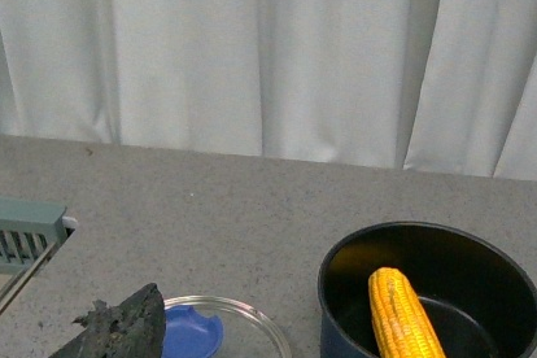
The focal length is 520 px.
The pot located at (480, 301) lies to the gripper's right.
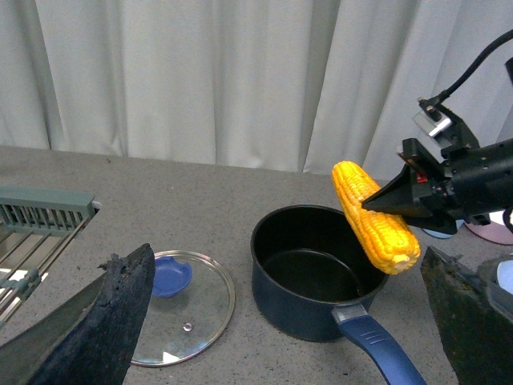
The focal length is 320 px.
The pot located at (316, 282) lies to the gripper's right.
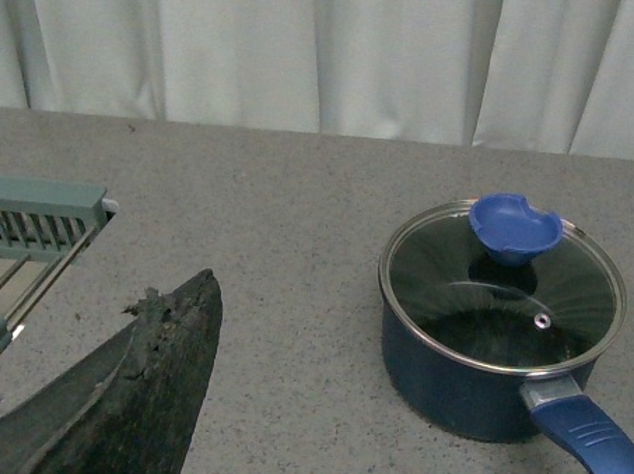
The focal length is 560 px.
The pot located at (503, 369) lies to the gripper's right.
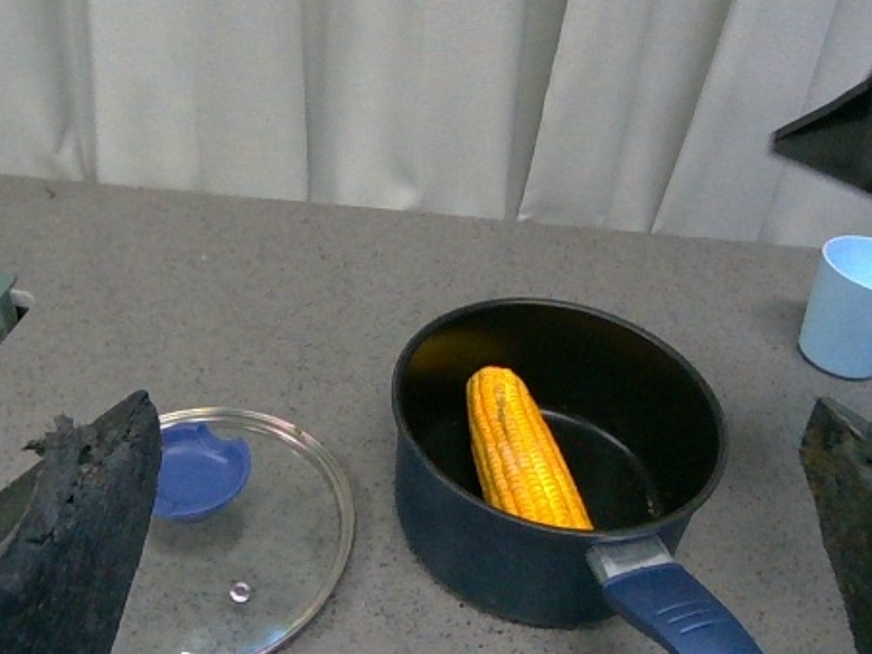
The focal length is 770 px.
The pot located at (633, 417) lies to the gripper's right.
